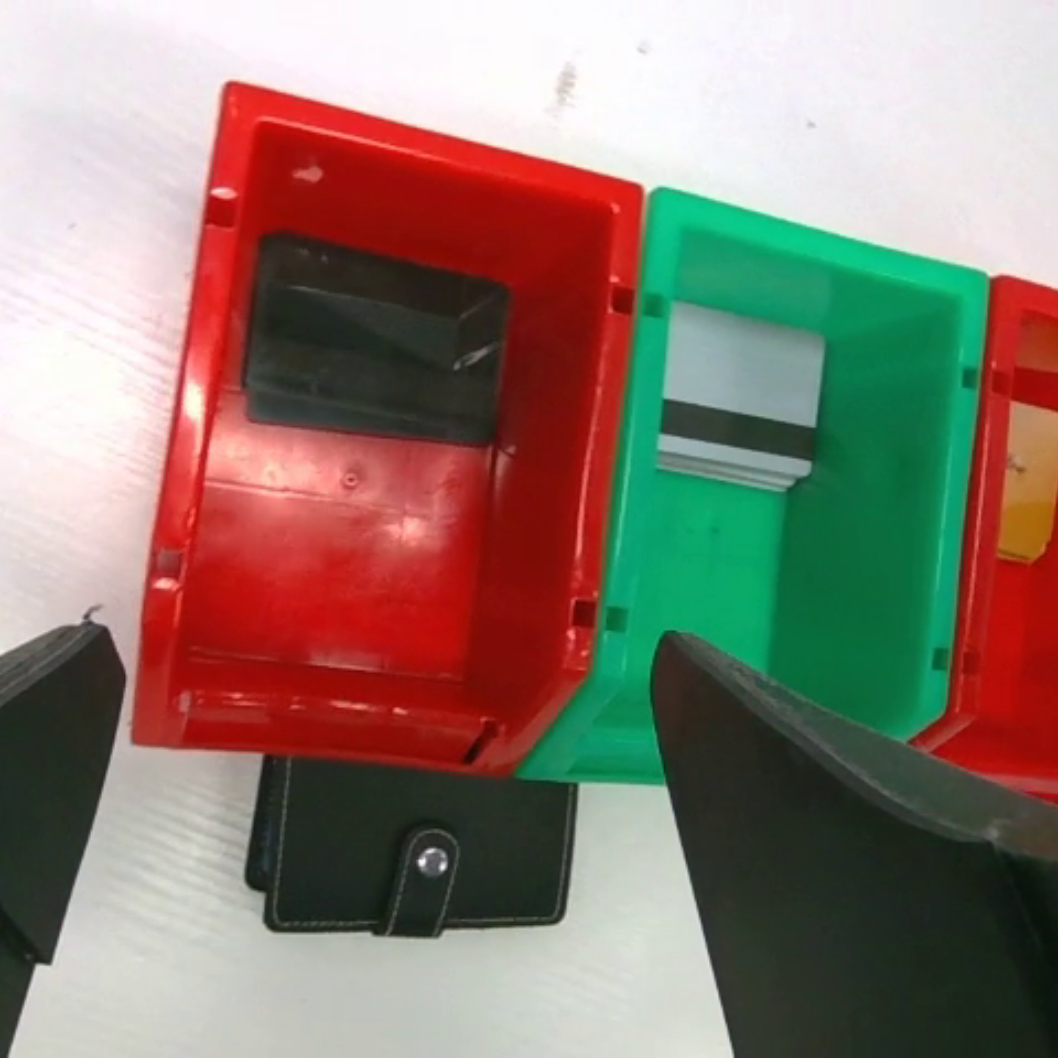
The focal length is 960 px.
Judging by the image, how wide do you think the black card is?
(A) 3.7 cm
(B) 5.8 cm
B
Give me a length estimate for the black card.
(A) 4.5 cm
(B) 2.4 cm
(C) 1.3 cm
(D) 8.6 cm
D
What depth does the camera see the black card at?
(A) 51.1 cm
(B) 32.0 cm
B
